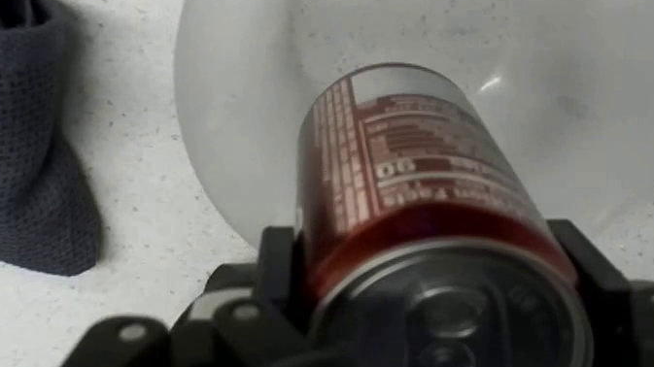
Input: I want to know how far the can at pixel (416, 147) is from the camera. I need it in centimetres. Answer in JSON.
Output: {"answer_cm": 15.0}
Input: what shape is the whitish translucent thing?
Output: it looks round and hollow, like a bowl.
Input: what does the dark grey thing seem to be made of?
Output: textured fabric
Input: Of the whitish translucent bowl at pixel (231, 41) and point (240, 242), which lies nearer to the camera? Answer in JSON.
Output: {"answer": "whitish translucent bowl at pixel (231, 41)"}
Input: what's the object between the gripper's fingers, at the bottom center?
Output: a red soda can
